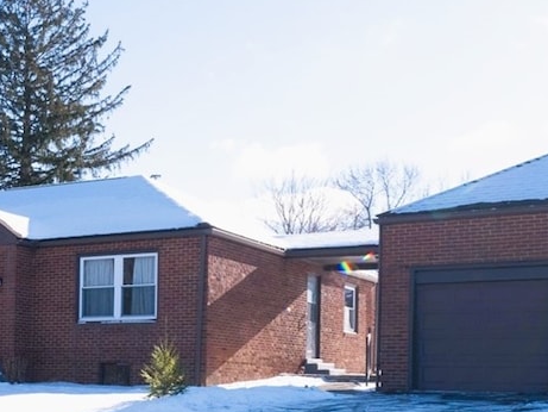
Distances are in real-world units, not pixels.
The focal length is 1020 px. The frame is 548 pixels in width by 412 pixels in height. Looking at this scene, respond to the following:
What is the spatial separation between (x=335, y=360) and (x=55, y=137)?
22904mm

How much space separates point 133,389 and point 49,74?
95.0 ft

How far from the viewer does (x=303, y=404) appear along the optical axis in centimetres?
1652

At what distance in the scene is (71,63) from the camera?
47190 mm

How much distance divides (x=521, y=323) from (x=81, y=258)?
31.9ft

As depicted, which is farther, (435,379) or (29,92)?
(29,92)

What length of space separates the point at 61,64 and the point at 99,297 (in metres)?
26.8

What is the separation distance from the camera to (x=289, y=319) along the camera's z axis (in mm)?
24809

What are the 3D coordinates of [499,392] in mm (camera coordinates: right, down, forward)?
(3910, 3225, 17840)

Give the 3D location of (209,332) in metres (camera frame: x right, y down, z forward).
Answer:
(-1.32, 2.60, 20.99)

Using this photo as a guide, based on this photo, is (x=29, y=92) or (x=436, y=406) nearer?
(x=436, y=406)

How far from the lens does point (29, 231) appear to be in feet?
76.7

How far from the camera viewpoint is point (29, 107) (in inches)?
1813

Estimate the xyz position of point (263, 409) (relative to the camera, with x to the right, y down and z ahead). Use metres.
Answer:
(-0.17, 3.11, 15.68)

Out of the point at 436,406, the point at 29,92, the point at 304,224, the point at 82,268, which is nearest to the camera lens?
the point at 436,406

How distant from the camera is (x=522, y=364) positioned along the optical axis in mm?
17902

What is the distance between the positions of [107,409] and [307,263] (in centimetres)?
1081

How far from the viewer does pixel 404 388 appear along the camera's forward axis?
18.8 m

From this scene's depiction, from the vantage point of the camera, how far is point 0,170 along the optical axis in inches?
1785

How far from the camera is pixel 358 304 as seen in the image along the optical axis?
2916 cm

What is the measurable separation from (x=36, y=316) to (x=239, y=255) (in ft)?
15.8

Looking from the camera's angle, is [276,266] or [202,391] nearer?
[202,391]

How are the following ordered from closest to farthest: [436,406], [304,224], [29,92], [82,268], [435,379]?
[436,406] < [435,379] < [82,268] < [29,92] < [304,224]
